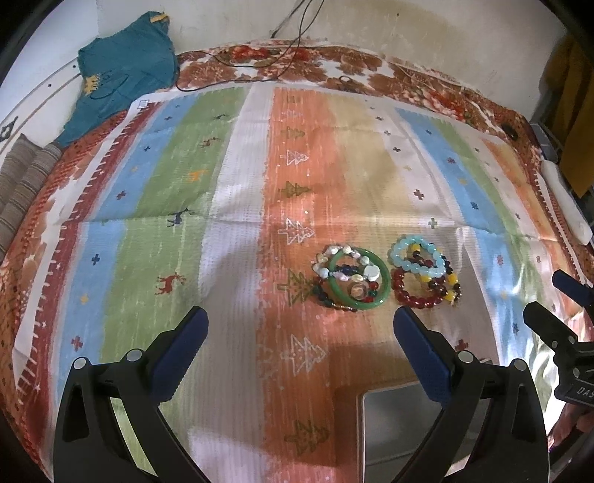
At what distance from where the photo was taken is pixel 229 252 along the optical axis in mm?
237

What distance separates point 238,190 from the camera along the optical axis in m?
0.28

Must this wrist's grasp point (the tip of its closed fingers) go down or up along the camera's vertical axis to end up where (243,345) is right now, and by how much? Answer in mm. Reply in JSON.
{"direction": "down", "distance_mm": 56}

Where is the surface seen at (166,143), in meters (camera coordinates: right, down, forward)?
(-0.241, -0.180, 0.327)

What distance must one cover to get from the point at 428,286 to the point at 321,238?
0.466ft

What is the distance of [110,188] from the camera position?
10.69 inches

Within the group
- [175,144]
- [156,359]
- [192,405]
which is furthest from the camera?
[175,144]

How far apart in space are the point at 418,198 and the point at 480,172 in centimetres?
28.3

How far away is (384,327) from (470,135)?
67.3 cm

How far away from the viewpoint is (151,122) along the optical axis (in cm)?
37.1

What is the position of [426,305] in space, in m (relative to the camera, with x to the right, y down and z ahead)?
(0.143, 0.070, 0.227)

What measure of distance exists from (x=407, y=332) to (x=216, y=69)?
0.77 m

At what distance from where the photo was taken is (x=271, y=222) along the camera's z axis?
264mm

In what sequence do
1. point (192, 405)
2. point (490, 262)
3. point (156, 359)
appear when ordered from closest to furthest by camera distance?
1. point (156, 359)
2. point (192, 405)
3. point (490, 262)

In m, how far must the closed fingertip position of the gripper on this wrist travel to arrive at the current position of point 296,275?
0.10

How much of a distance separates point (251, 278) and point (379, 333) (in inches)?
5.65

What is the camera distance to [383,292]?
0.23 metres

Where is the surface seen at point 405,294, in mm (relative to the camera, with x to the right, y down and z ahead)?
(117, 56, 232)

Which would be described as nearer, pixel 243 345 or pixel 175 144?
pixel 243 345

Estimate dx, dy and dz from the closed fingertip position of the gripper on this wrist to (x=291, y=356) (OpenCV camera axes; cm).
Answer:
(-0.8, 6.6, 5.9)

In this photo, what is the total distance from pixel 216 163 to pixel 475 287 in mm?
406

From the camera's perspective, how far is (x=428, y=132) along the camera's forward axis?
1.451 feet

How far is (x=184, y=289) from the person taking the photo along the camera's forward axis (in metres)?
0.21

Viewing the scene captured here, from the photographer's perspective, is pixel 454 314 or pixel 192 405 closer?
pixel 192 405

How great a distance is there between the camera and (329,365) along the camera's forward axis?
0.19 m

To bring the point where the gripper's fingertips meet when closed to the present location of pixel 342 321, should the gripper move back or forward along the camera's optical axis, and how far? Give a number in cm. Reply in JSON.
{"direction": "forward", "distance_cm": 8.6}

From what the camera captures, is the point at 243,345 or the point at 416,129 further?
the point at 416,129
